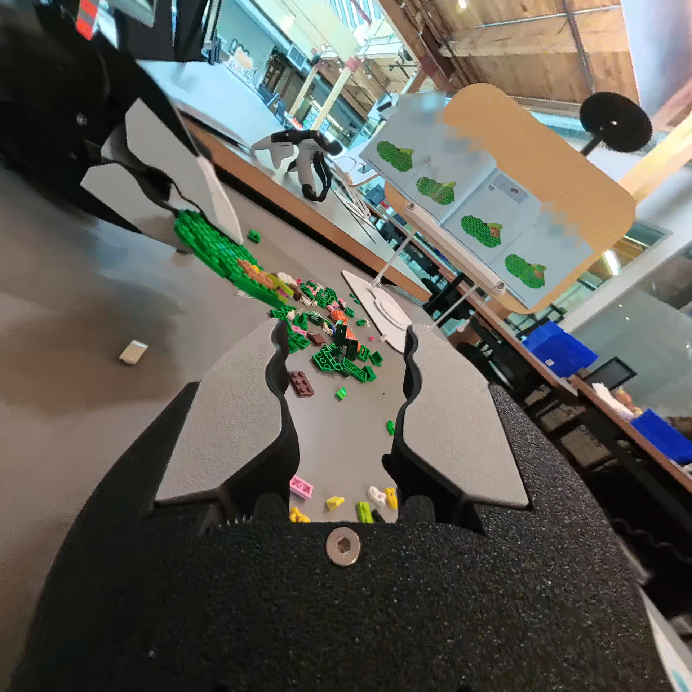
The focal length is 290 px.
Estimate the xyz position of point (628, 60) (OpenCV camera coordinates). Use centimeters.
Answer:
(299.9, -303.7, 308.7)

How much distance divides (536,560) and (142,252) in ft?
0.976

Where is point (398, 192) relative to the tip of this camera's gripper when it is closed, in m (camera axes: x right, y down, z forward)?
(0.089, -0.249, 0.347)

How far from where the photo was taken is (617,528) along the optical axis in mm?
1202

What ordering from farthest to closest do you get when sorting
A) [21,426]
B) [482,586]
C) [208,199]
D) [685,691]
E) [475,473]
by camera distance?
[685,691] → [208,199] → [21,426] → [475,473] → [482,586]

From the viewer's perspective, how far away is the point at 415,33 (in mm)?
4785

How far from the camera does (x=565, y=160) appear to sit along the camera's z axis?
1.455ft

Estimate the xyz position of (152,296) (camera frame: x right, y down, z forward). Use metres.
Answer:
(-0.141, -0.036, 0.211)

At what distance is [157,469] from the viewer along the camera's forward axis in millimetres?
65

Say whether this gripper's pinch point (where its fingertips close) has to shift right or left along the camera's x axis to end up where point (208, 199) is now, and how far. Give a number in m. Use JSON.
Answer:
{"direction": "left", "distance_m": 0.091}

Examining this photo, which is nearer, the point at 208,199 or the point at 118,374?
the point at 118,374

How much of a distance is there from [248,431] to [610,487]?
6.345 ft

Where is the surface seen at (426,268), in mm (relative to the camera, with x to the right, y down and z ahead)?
(669, -643, 2413)

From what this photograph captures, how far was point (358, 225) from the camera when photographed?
889 mm

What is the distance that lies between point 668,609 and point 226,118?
260.1 centimetres

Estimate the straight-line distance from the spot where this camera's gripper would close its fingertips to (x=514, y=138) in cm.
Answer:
51.5

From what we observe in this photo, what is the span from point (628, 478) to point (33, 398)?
1.989 meters

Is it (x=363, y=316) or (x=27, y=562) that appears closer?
(x=27, y=562)

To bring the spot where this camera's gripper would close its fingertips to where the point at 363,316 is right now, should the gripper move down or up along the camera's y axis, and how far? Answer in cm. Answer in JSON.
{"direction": "up", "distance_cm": 3.7}

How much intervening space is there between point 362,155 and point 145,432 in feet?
1.835

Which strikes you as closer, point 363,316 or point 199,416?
point 199,416

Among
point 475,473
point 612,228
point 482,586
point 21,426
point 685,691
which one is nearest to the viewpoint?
point 482,586

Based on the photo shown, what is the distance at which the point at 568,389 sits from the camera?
1571mm

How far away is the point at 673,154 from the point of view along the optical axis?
210.0cm

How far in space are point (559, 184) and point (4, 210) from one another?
2.048 feet

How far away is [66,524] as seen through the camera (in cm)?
10.6

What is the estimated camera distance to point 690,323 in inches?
108.19
